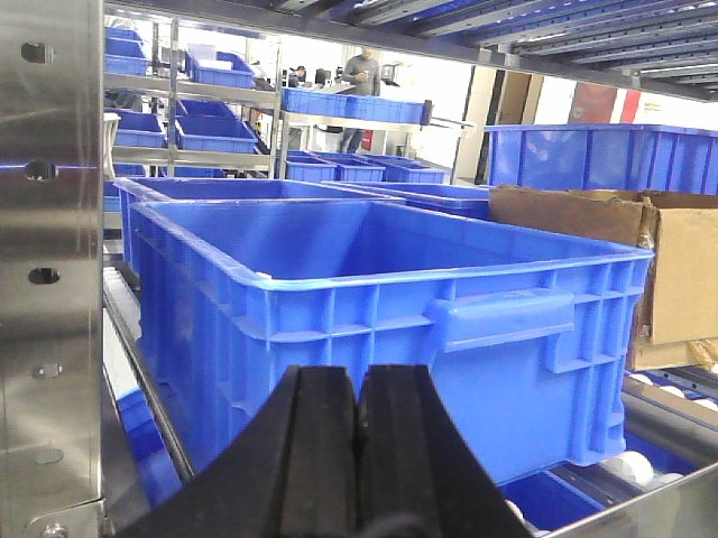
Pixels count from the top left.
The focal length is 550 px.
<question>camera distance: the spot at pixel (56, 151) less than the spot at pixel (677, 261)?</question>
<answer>yes</answer>
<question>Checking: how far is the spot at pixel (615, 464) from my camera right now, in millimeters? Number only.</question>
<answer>455</answer>
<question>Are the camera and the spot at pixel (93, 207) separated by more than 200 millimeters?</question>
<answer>yes</answer>
